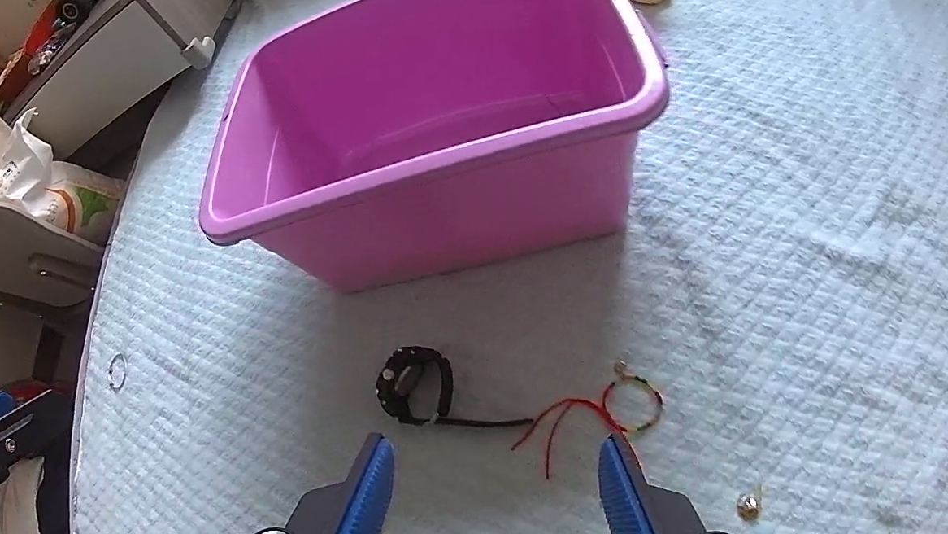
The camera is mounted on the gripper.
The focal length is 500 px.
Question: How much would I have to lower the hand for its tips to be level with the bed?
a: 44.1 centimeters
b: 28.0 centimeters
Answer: b: 28.0 centimeters

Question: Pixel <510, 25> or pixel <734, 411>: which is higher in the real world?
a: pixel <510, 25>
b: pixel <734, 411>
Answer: a: pixel <510, 25>

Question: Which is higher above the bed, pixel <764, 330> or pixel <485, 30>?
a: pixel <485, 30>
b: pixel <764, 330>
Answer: a: pixel <485, 30>

